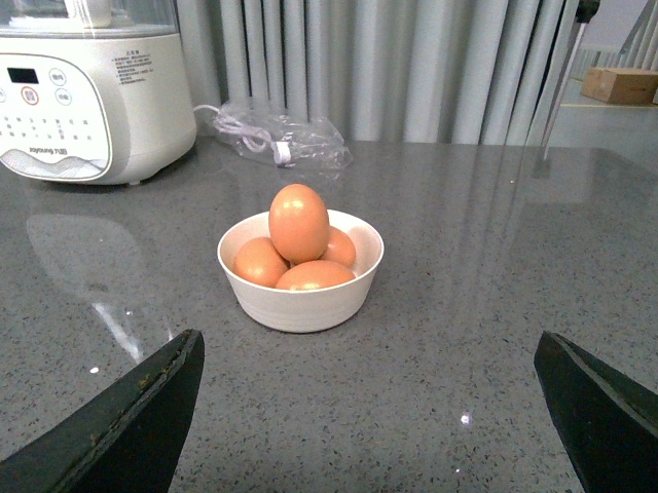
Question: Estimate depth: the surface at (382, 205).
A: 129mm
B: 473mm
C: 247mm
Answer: B: 473mm

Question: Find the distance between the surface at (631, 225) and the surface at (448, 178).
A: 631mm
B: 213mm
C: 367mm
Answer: B: 213mm

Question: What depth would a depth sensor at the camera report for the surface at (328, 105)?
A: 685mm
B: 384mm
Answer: A: 685mm

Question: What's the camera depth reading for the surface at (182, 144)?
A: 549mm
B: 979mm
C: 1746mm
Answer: A: 549mm

